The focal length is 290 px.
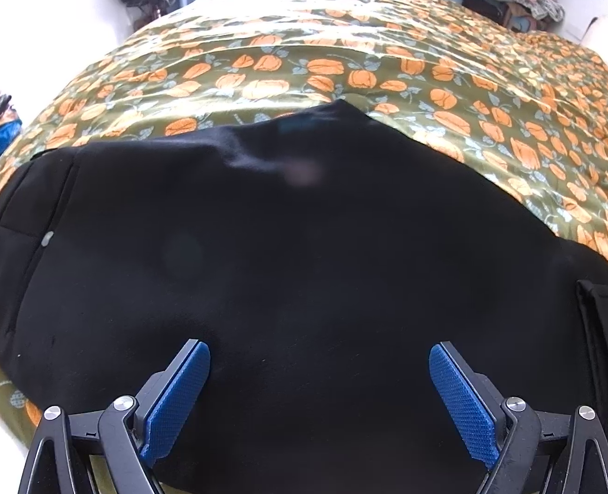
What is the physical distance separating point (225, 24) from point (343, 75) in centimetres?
32.1

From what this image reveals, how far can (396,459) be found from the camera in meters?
0.095

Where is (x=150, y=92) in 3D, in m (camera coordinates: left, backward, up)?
(0.190, -0.281, 0.193)

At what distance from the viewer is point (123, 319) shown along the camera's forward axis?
0.394 ft

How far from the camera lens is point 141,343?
114mm

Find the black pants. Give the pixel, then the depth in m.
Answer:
[274, 244], 0.146 m

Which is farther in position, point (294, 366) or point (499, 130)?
point (499, 130)

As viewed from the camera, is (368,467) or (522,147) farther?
(522,147)

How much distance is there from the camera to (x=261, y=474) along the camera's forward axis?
90mm

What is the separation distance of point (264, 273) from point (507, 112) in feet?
1.293

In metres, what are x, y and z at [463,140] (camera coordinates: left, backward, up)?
(-0.157, -0.241, 0.109)

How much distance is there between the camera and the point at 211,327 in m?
0.122

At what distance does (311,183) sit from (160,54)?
397 mm

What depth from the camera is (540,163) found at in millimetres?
251

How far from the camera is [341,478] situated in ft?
0.298

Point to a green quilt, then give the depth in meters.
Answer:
[368,63], 0.299 meters

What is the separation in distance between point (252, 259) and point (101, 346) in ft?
0.301

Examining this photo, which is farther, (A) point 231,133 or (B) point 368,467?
(A) point 231,133

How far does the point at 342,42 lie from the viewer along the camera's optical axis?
1.049ft
